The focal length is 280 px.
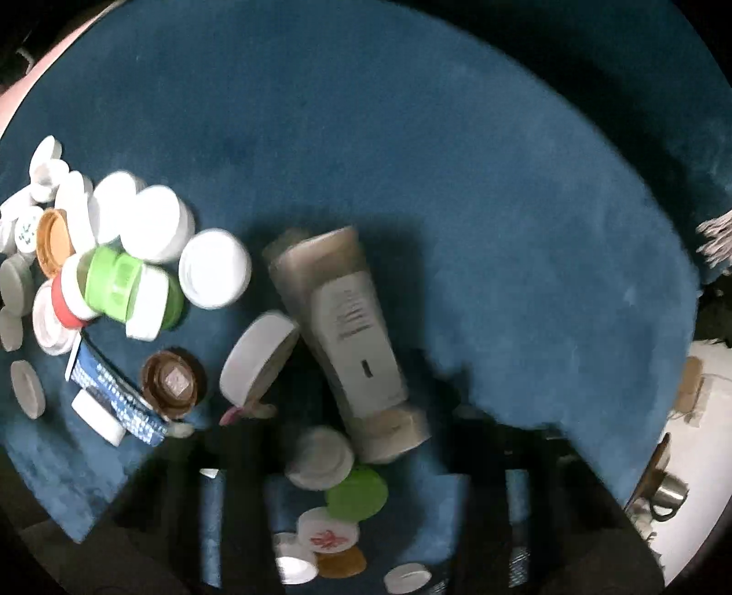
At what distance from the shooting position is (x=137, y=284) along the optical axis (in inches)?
3.33

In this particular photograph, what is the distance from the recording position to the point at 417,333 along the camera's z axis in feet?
0.418

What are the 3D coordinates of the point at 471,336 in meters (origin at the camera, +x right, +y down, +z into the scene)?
(0.054, 0.021, 0.132)

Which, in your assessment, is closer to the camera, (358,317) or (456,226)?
(358,317)

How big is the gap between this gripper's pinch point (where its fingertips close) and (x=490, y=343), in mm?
66

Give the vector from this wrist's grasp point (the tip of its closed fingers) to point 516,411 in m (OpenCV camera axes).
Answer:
(0.089, 0.032, 0.007)

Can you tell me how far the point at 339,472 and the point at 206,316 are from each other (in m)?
0.086

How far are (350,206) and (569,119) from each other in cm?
21.8

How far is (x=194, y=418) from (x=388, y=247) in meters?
0.122

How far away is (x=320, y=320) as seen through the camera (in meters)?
0.087

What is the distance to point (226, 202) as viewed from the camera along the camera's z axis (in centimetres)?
11.5

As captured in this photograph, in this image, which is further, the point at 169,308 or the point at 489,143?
the point at 489,143

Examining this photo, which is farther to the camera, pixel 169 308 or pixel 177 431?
pixel 169 308

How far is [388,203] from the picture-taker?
0.127 meters

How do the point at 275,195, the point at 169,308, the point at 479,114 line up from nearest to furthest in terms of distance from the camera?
the point at 169,308 → the point at 275,195 → the point at 479,114

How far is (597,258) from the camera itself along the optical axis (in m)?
0.155

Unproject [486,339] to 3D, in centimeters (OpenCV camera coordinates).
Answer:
(6.4, 2.3, 13.4)

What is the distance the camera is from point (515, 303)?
13.8 cm

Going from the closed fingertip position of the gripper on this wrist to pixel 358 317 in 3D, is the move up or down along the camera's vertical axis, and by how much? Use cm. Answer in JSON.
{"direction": "up", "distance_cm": 2.9}

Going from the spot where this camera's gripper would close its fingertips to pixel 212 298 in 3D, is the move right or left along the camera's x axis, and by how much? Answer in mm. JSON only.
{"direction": "left", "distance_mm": 58}

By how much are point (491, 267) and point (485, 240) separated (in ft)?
0.048

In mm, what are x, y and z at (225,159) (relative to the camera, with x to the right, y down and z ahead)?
(-67, -66, 114)

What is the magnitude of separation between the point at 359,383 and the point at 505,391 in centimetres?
9.6

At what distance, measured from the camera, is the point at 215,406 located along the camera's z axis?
10.8 centimetres

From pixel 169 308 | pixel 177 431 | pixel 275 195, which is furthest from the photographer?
pixel 275 195

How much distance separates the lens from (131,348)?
0.331 feet

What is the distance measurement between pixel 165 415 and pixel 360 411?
0.291ft
